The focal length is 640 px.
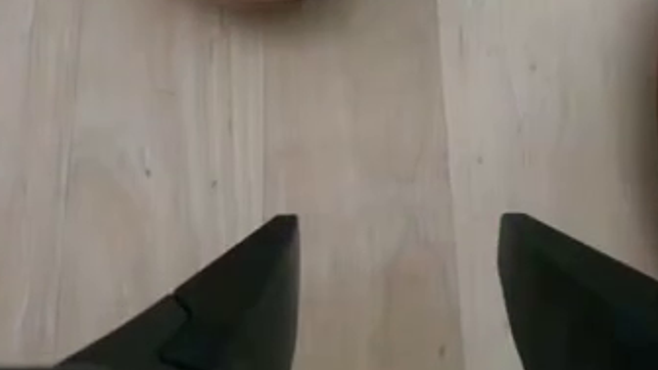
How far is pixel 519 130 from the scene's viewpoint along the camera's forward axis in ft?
0.541

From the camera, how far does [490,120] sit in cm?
16.5

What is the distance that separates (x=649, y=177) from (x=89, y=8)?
15.2cm

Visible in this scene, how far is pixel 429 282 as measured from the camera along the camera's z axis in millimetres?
156

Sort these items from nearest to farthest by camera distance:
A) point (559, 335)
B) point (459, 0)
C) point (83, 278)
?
point (559, 335) → point (83, 278) → point (459, 0)

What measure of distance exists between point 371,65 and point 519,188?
0.163 ft

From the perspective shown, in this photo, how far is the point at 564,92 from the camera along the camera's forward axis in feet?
0.552

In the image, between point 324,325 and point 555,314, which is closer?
point 555,314

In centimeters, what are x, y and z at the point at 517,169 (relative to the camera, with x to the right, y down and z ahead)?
(4.9, -0.4, 16.3)

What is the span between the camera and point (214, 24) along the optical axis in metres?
0.162

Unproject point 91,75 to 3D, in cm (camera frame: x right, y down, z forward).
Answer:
(-5.9, -2.7, 15.6)

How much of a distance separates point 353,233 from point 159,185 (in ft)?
0.158

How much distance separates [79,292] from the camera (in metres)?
0.147

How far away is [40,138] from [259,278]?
3.80 inches

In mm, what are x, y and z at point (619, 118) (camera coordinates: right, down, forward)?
(78, -18, 169)

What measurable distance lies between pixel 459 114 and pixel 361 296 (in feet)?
0.173

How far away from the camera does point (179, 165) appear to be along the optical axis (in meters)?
0.154

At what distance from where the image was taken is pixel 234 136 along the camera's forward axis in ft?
0.515

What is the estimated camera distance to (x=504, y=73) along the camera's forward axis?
168mm

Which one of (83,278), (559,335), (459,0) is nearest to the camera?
(559,335)

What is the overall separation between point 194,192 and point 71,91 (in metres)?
0.040

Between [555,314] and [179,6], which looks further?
[179,6]

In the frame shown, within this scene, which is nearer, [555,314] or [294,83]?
[555,314]
